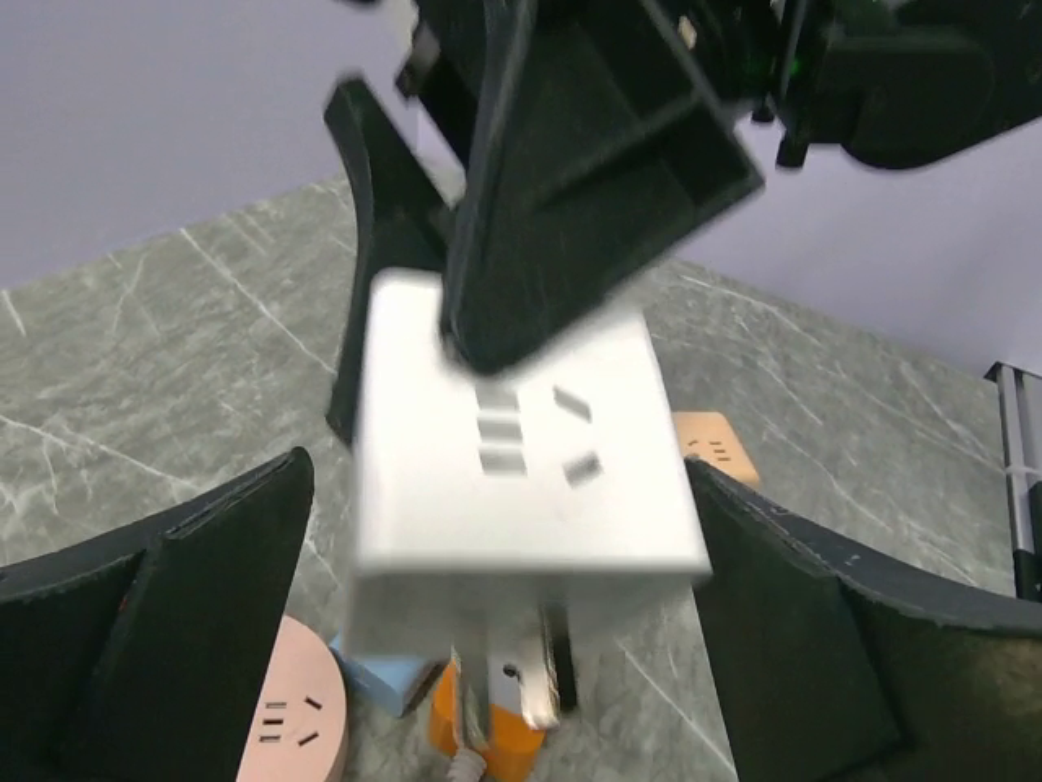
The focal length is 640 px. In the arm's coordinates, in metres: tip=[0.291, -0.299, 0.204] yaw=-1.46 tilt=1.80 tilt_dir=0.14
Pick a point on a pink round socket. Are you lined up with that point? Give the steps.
Pink round socket: pixel (298, 732)
Where the gripper would land if lowered vertically: (493, 470)
Offset right in the image ≈ -0.059 m
Offset up in the image ≈ 0.008 m, after correcting for the viewing angle (in raw pixels, the point is below the landing spot)
Image right, in the arm's axes = (cos(yaw), sin(yaw)) = (cos(-1.46), sin(-1.46)) = (0.111, -0.994)
Image up, in the arm's axes = (-sin(yaw), cos(yaw)) = (0.994, 0.111)
Move = offset right × image right + offset up × image up = -0.059 × (0.111, -0.994) + 0.008 × (0.994, 0.111) = (0.001, 0.060) m
Goal = tip + move = (0.291, -0.299) + (0.001, 0.060) = (0.292, -0.239) m
Length of the move = √(0.001² + 0.060²) = 0.060 m
Lined up (within 0.02 m)? 0.060 ≥ 0.02, so no
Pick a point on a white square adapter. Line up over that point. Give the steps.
White square adapter: pixel (523, 489)
Where the gripper would land if lowered vertically: (493, 470)
Offset right in the image ≈ 0.003 m
Offset up in the image ≈ -0.035 m
Image right, in the arm's axes = (cos(yaw), sin(yaw)) = (cos(-1.46), sin(-1.46)) = (0.111, -0.994)
Image up, in the arm's axes = (-sin(yaw), cos(yaw)) = (0.994, 0.111)
Move = offset right × image right + offset up × image up = 0.003 × (0.111, -0.994) + (-0.035) × (0.994, 0.111) = (-0.034, -0.007) m
Goal = tip + move = (0.291, -0.299) + (-0.034, -0.007) = (0.257, -0.306) m
Length of the move = √((-0.034)² + (-0.007)²) = 0.035 m
Lined up to begin with (within 0.02 m)? 0.035 ≥ 0.02, so no
